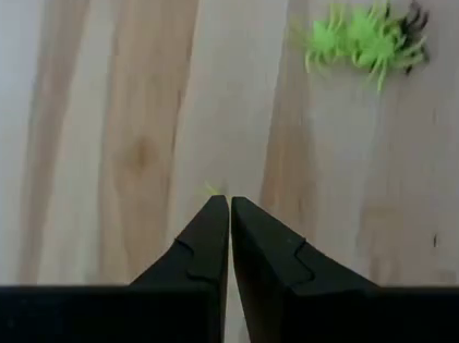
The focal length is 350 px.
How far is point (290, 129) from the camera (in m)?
0.167
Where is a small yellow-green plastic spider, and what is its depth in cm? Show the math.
Position in the image: (358, 44)
Edge pixels: (352, 9), (379, 36)
Size in pixels = sqrt((379 - 352)^2 + (36 - 9)^2) = 38 px
Physical size ≈ 1.8 cm
Depth = focal length * physical size / size in pixels = 350 * 1.8 / 38 = 16.6 cm
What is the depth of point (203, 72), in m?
0.175
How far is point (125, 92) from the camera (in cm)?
18.4
